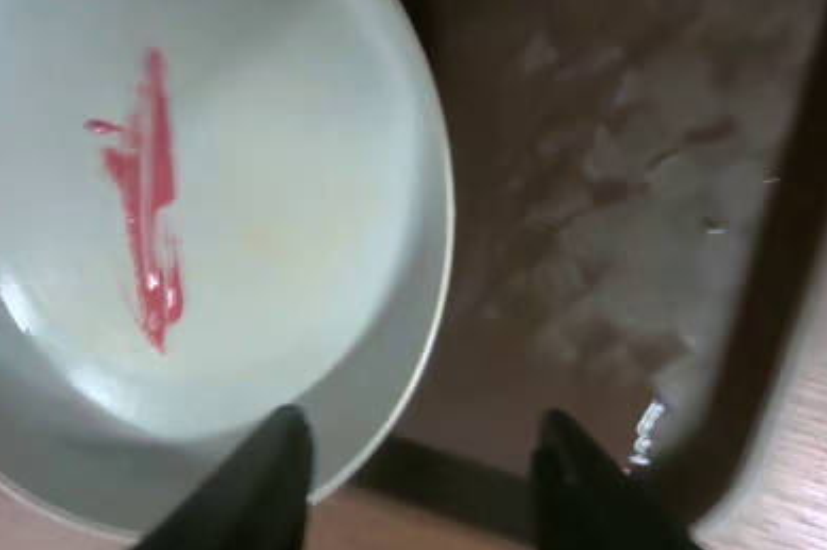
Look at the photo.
### Along the approach axis only, how far from the fingertips to the mint-green plate at [147, 173]? Measure in m. Round it.
Roughly 0.11m

### Relative to my gripper, is the mint-green plate at [147, 173] on the left or the right?
Left

